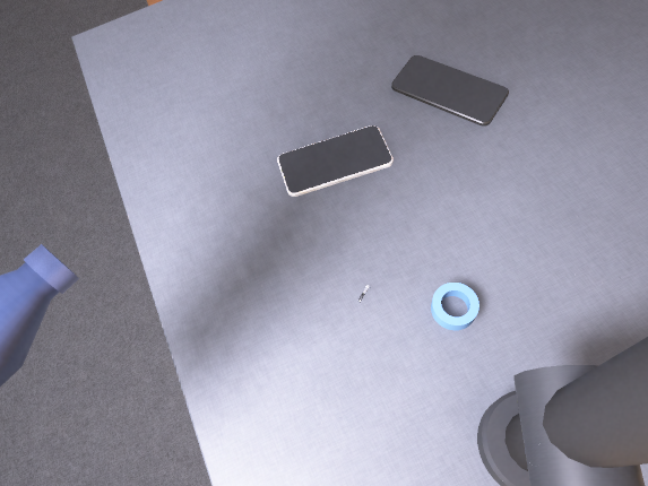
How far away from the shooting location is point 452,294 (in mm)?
589

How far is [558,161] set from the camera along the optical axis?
2.172ft

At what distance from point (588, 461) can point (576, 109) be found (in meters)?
0.519

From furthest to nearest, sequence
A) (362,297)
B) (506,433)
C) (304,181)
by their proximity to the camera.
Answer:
(304,181)
(362,297)
(506,433)

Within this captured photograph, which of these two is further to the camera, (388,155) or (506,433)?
(388,155)

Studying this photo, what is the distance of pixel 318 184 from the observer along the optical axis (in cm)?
67.4

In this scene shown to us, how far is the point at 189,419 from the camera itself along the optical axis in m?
1.474

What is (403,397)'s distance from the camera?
21.58 inches

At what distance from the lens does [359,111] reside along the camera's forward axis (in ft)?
2.410

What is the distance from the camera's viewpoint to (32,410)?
5.032ft

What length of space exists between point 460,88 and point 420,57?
8.7cm

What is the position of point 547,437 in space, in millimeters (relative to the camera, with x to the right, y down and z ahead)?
(163, 142, 368)

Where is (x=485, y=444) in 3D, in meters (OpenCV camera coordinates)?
(0.157, 0.196, 0.489)

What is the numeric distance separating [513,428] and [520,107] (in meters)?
0.449

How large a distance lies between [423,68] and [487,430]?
513 mm

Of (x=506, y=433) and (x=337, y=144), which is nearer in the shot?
(x=506, y=433)

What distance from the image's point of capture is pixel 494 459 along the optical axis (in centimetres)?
48.1
